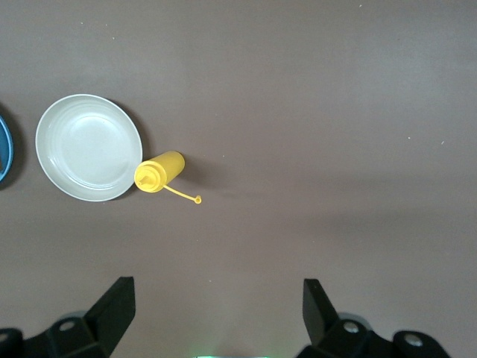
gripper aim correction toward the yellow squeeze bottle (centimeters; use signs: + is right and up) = -10.5, 4.2
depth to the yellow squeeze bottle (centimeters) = 39.8
